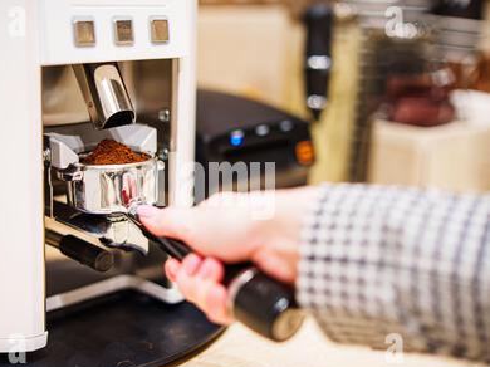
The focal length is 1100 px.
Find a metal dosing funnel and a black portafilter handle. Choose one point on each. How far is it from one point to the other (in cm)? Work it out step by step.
Metal dosing funnel: pixel (104, 94), depth ≈ 84.4 cm
Black portafilter handle: pixel (250, 294), depth ≈ 69.9 cm
Offset across the image ≈ 17.7 cm
Depth offset = 84.4 - 69.9 = 14.5 cm
Distance = sqrt(offset across the image^2 + depth offset^2) = sqrt(17.7^2 + 14.5^2) = 22.9 cm
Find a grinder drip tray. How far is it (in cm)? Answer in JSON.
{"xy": [106, 338], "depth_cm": 92.7}
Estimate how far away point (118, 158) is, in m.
0.860
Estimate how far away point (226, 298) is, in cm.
71.6
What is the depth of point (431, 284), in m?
0.684
